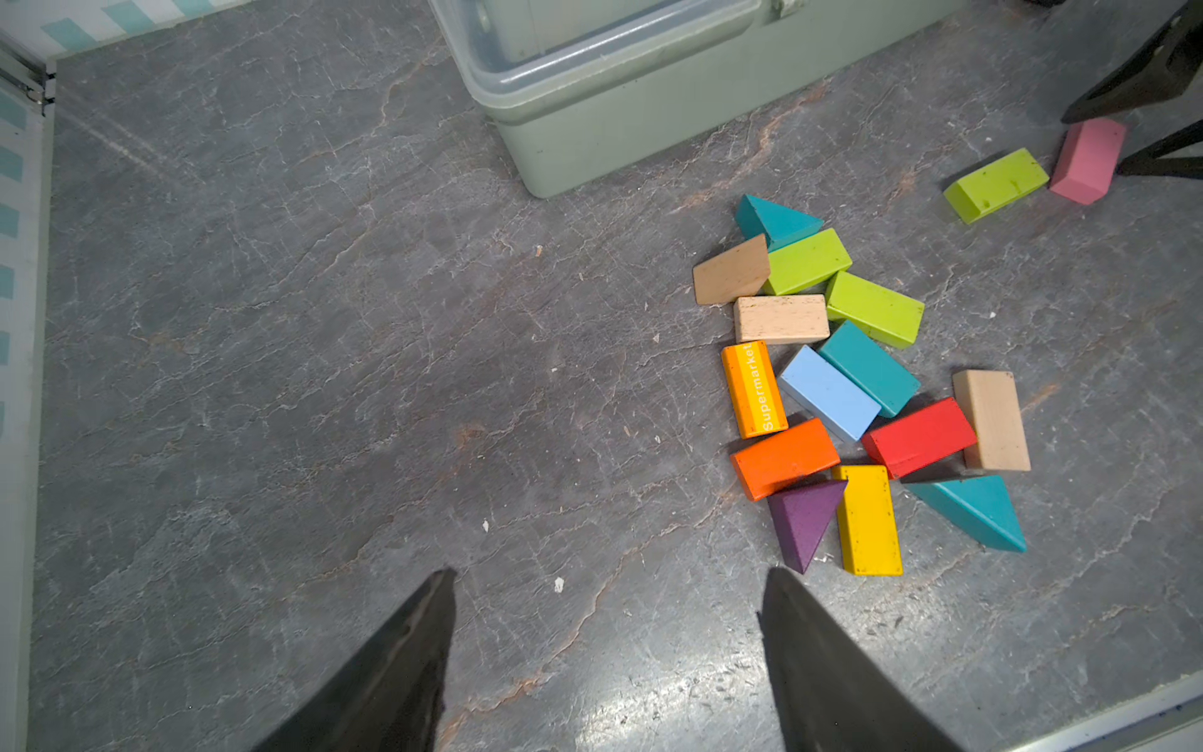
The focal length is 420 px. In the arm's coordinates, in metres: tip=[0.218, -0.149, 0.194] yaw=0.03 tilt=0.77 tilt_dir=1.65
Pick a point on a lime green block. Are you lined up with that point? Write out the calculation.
Lime green block: at (887, 314)
Spot straight below the gripper: (621, 537)
Gap right in the picture ≈ 0.184 m
Gap up in the picture ≈ 0.134 m
Picture right, in the arm's axes = (cos(yaw), sin(yaw)) = (cos(0.03), sin(0.03)) = (1.000, 0.030)
Picture up, in the arm's axes = (-sin(yaw), cos(yaw)) = (-0.030, 1.000)
Move = gap right · picture right + gap up · picture up = 0.184 · (1.000, 0.030) + 0.134 · (-0.030, 1.000) = (0.180, 0.140) m
Target = tip + move = (0.218, -0.149) + (0.180, 0.140) = (0.398, -0.009) m
Length of the move = √(0.180² + 0.140²) = 0.228 m
Lined up (within 0.02 m)? 0.228 ≥ 0.02, so no
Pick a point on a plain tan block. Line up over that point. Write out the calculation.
Plain tan block: at (783, 319)
Spot straight below the gripper: (621, 537)
Gap right in the picture ≈ 0.114 m
Gap up in the picture ≈ 0.133 m
Picture right, in the arm's axes = (cos(yaw), sin(yaw)) = (cos(0.03), sin(0.03)) = (1.000, 0.030)
Picture up, in the arm's axes = (-sin(yaw), cos(yaw)) = (-0.030, 1.000)
Move = gap right · picture right + gap up · picture up = 0.114 · (1.000, 0.030) + 0.133 · (-0.030, 1.000) = (0.110, 0.136) m
Target = tip + move = (0.218, -0.149) + (0.110, 0.136) = (0.328, -0.013) m
Length of the move = √(0.110² + 0.136²) = 0.175 m
Already lined up (within 0.02 m)? 0.175 ≥ 0.02, so no
